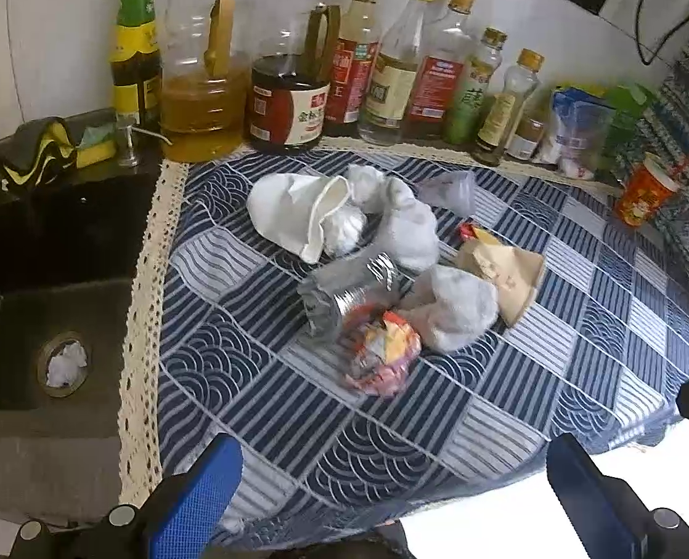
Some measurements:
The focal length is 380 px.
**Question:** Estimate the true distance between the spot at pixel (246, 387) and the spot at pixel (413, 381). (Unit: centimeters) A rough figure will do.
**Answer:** 14

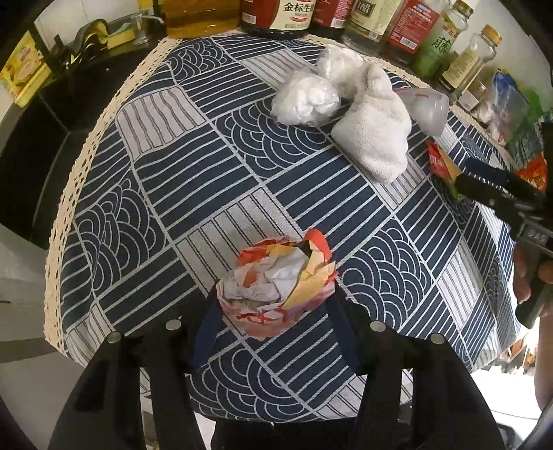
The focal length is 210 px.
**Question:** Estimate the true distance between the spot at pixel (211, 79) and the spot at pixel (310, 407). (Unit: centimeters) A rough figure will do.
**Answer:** 29

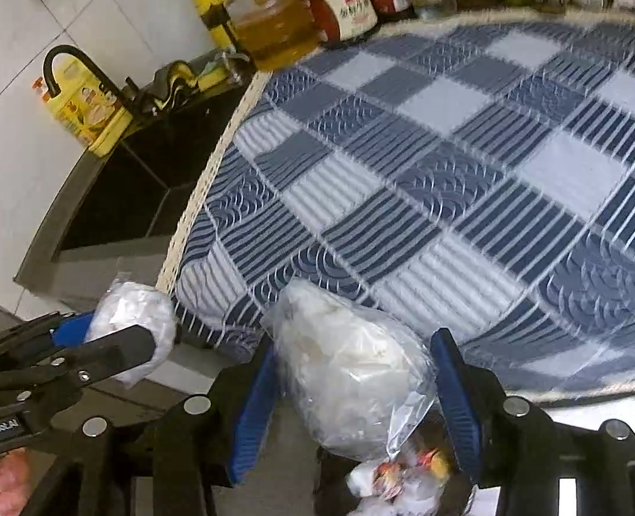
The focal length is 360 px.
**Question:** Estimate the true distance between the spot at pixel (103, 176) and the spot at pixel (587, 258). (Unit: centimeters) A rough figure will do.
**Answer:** 84

